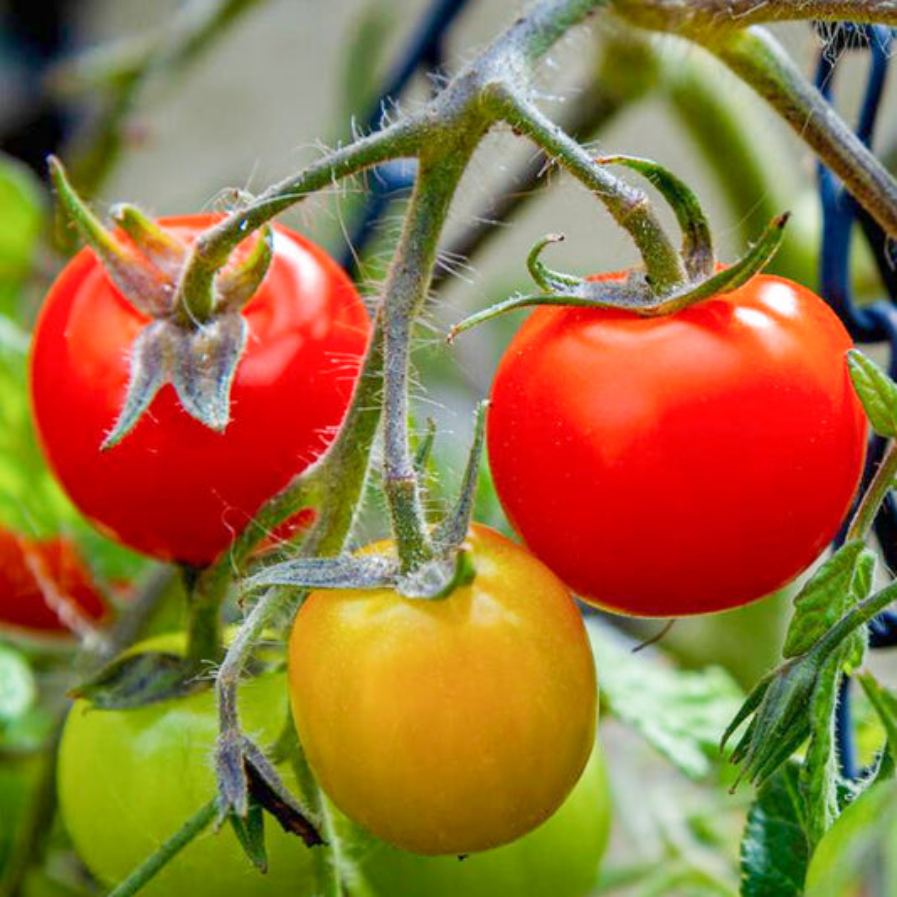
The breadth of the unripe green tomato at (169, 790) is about 3.2 cm.
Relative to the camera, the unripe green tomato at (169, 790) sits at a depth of 23.7 cm.
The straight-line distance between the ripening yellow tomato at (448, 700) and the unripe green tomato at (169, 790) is 5.5 cm.
